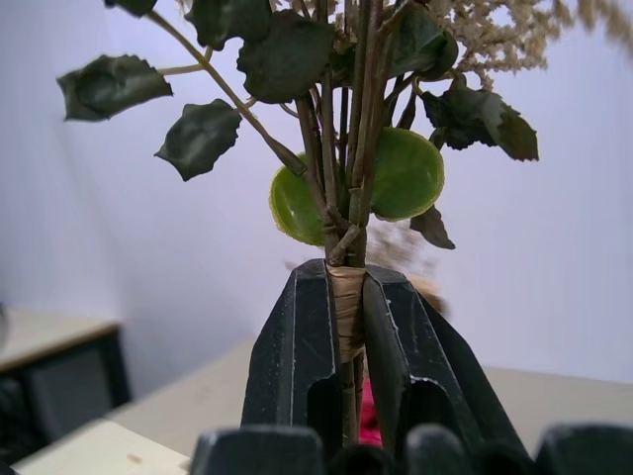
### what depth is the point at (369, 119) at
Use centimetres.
Close to 9.4 centimetres.

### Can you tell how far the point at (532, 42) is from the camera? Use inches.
Looks like 4.3 inches.

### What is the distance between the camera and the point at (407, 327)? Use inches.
2.7 inches or so.

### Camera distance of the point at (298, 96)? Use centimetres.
Looks like 9.6 centimetres.

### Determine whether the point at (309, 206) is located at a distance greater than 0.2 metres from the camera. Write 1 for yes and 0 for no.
0

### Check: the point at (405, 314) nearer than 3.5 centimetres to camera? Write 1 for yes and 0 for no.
0

